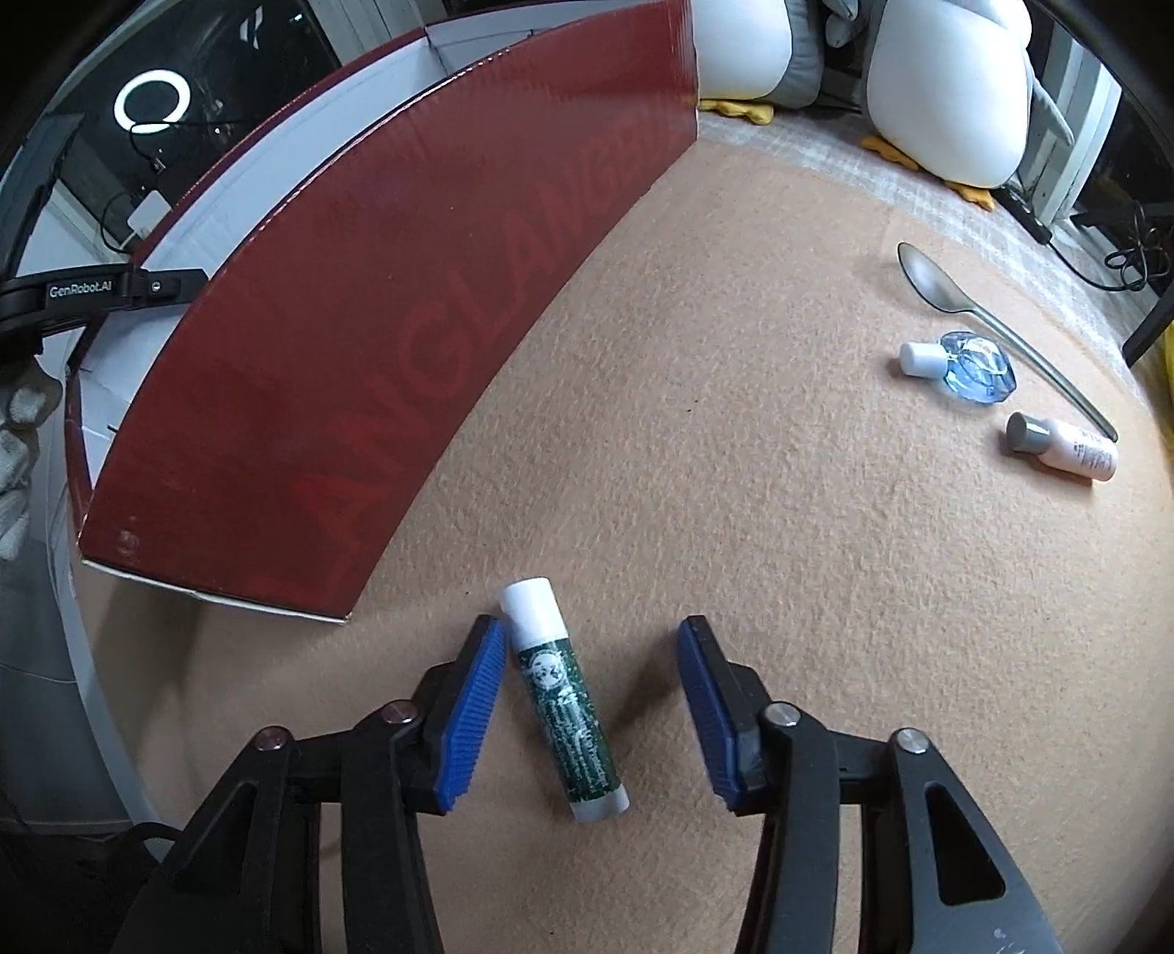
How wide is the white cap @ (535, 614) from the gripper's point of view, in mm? roughly 14 millimetres
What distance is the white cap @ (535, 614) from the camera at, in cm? roughly 11.8 centimetres
